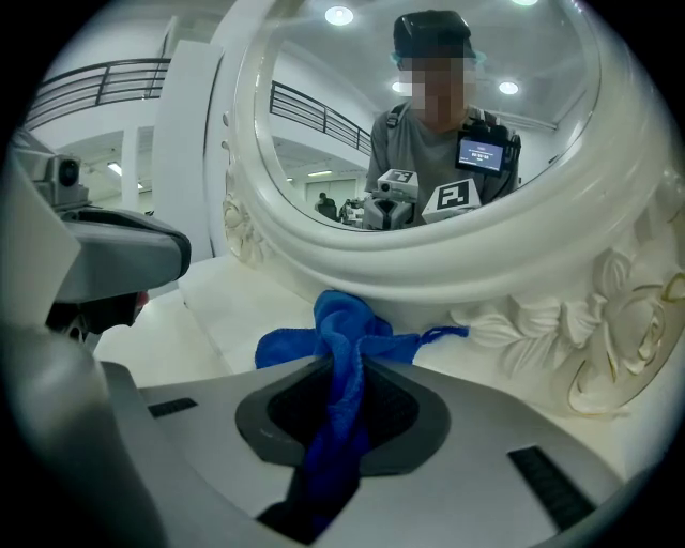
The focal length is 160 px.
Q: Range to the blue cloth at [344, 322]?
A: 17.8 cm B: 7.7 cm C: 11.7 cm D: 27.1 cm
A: C
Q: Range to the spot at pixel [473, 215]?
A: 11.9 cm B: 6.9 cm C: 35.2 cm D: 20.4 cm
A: B
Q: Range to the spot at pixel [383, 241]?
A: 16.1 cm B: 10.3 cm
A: B
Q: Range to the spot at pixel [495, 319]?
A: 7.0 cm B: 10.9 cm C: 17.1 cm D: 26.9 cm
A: A
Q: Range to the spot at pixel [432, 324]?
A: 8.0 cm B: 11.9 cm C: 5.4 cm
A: B
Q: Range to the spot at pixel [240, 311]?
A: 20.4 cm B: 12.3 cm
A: A
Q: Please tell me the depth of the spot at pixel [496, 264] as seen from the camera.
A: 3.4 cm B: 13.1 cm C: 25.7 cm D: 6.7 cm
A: D
